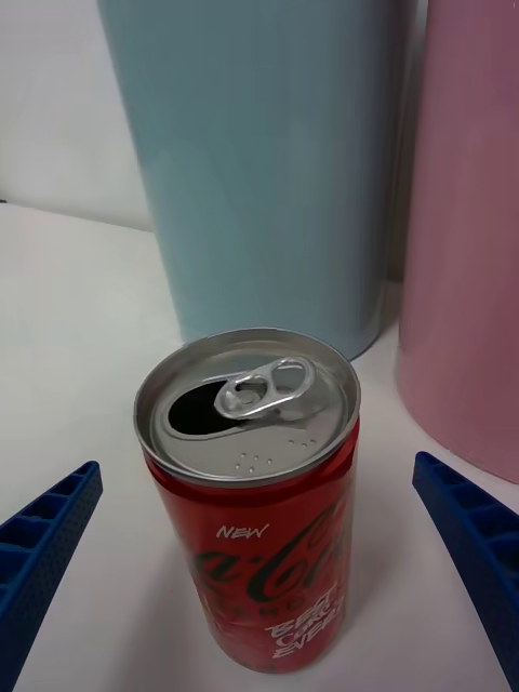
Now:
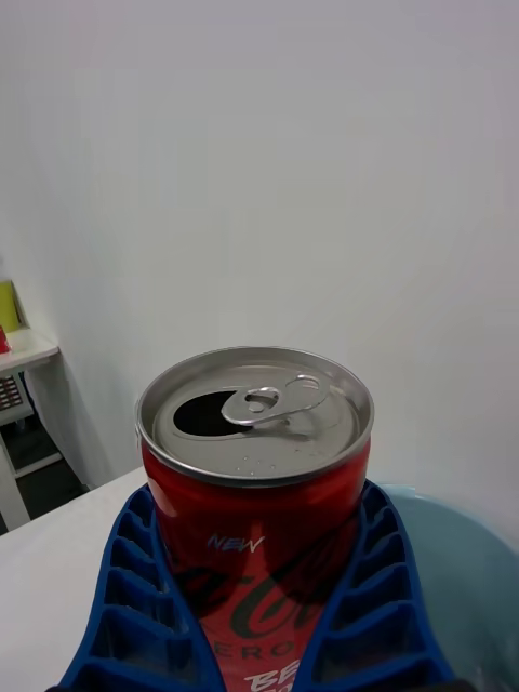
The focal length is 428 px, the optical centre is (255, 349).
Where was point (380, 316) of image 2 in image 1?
out of view
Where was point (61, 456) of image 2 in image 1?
out of view
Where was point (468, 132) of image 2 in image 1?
out of view
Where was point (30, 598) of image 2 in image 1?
out of view
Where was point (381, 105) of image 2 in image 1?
out of view
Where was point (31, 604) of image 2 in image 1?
out of view
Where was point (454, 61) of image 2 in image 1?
out of view
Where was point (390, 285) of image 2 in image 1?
out of view
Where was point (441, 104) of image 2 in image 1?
out of view
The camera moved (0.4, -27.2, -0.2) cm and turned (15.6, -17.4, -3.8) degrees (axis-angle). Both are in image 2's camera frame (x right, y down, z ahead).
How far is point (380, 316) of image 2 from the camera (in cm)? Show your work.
In image 1: out of view, so can't triangulate
Estimated depth ~ 29.8 cm
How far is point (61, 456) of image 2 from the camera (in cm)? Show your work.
In image 1: out of view, so can't triangulate
Estimated depth ~ 216.6 cm
